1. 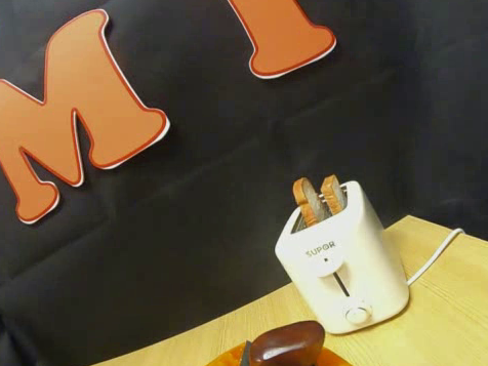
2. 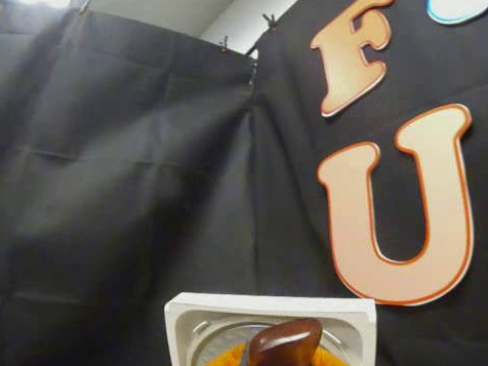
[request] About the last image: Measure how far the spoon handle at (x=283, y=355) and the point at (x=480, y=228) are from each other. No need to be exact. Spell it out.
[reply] twenty centimetres
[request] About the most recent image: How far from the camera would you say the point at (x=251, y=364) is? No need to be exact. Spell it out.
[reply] ten centimetres
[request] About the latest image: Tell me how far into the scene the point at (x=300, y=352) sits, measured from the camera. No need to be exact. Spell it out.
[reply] ten centimetres
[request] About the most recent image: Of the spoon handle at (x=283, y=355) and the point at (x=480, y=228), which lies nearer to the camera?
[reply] the spoon handle at (x=283, y=355)
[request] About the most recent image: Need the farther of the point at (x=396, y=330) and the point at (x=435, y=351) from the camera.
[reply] the point at (x=396, y=330)
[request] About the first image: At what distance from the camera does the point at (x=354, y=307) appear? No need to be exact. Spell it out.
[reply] thirty-four centimetres
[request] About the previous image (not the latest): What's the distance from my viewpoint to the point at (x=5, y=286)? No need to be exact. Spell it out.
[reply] fifty-eight centimetres
